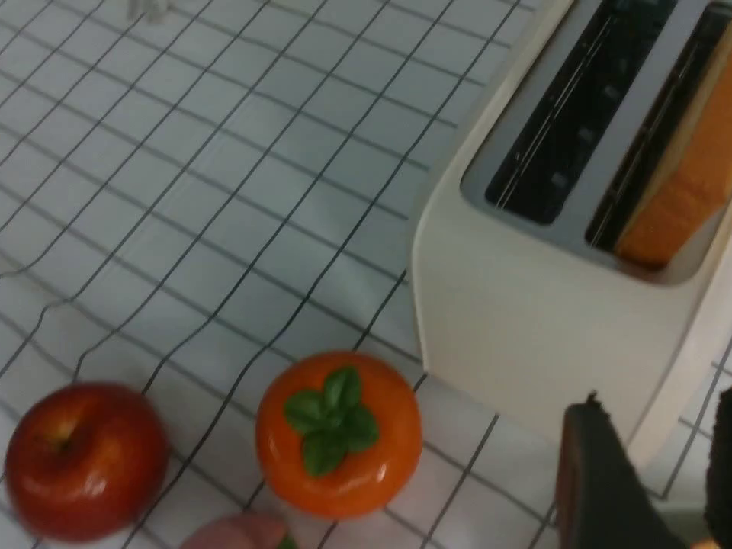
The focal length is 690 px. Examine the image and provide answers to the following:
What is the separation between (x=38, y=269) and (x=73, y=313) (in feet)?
0.178

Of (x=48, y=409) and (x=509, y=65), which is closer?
(x=509, y=65)

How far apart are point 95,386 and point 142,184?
200 millimetres

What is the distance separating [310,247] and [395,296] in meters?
0.073

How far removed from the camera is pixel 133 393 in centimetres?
38.1

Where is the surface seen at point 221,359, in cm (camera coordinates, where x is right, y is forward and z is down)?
(-9.2, 44.2, 5.4)

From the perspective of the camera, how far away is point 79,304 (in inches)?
18.90

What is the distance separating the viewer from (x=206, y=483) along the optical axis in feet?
1.312

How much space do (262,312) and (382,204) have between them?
11.0 centimetres

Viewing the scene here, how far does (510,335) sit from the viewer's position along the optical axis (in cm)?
29.0

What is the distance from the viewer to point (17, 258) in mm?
514

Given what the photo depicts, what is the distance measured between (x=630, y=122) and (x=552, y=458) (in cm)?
18.7

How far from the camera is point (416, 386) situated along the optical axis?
0.400 meters

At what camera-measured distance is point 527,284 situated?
0.260m

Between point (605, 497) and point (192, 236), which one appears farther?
point (192, 236)

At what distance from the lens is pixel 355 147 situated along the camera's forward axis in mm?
505

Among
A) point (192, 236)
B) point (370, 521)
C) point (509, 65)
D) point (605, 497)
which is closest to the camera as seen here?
point (605, 497)

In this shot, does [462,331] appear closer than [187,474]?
Yes

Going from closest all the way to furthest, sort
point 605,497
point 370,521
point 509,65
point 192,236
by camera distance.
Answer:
point 605,497, point 509,65, point 370,521, point 192,236

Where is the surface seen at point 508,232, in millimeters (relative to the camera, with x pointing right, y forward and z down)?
(52, 253, -16)

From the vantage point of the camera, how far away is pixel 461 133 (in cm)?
27.3

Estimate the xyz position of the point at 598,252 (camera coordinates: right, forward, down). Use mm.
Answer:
(82, 242, -8)

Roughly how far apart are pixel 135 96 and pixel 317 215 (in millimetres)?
206
